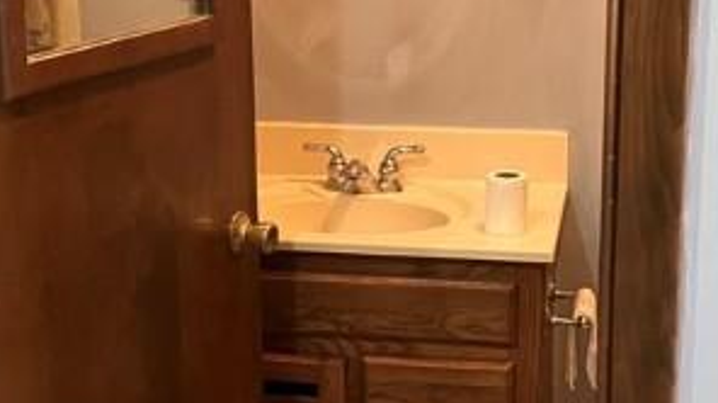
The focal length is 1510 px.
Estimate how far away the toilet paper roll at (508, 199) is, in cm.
263.5
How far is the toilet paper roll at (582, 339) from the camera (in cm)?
278.7
